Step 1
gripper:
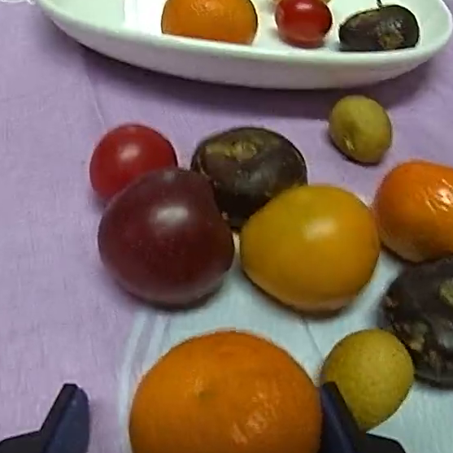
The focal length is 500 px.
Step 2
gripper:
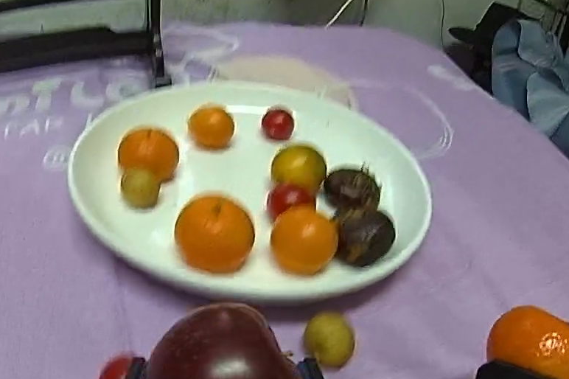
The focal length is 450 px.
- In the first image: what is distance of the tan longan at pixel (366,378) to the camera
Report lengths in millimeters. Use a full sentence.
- The tan longan at pixel (366,378) sits 119 millimetres from the camera.
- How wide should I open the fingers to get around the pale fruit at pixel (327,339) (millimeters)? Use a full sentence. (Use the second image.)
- Width-wise, the pale fruit at pixel (327,339) comes in at 27 millimetres.
